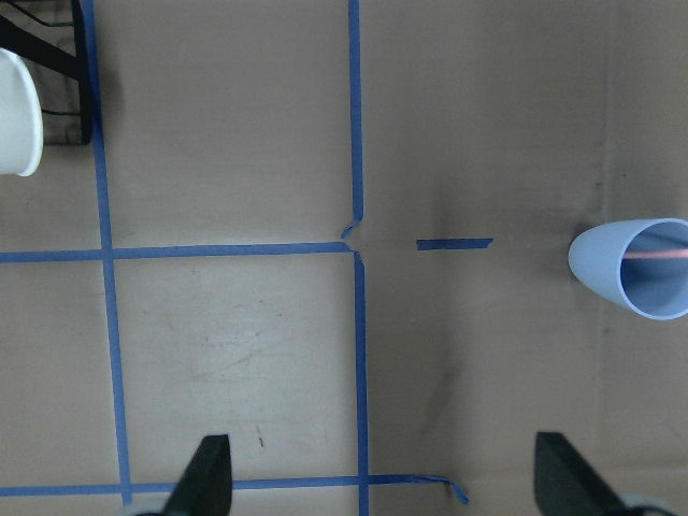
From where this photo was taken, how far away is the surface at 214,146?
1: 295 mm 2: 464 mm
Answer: 2
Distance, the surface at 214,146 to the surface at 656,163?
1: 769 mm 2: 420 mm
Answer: 2
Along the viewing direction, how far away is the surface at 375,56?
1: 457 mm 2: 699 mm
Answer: 1
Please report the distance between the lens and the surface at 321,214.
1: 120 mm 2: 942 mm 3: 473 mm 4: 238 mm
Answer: 3
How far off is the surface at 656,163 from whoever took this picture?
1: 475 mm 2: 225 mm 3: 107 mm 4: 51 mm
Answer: 1
